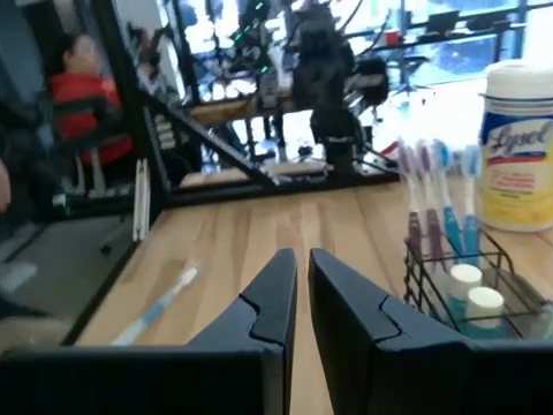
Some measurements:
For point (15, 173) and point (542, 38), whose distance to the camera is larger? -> point (542, 38)
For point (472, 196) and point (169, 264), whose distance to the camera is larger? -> point (169, 264)
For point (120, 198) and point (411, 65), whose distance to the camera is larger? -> point (411, 65)
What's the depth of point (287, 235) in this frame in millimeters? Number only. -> 581
